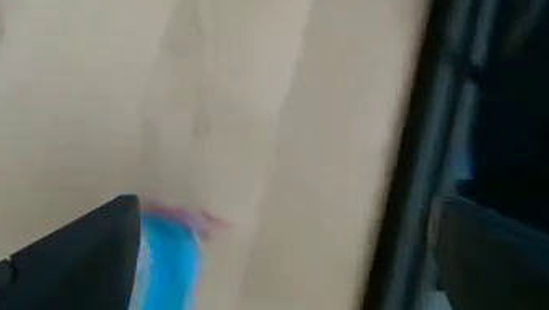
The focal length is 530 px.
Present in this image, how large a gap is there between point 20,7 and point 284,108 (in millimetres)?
94

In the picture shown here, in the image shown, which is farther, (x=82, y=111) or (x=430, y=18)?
(x=430, y=18)

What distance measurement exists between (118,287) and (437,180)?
6.10 inches

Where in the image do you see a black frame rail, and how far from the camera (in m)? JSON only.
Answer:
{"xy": [435, 121], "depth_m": 0.215}

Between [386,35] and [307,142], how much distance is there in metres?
0.056

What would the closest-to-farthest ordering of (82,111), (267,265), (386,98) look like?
(82,111) → (267,265) → (386,98)

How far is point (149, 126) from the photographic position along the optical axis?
0.170 m

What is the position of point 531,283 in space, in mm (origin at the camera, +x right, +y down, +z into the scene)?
(35, 17, 77)

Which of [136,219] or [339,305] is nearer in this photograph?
[136,219]

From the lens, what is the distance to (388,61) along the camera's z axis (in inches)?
8.34

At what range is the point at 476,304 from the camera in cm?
9.2

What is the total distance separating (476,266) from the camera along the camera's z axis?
0.298 ft

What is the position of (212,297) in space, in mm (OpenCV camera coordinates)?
(-21, 48, 181)

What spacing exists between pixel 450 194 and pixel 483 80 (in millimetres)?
48

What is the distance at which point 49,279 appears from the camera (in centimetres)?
6.7

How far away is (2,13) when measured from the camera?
0.493 feet

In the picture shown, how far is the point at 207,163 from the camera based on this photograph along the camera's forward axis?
179mm

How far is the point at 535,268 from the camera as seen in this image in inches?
3.03
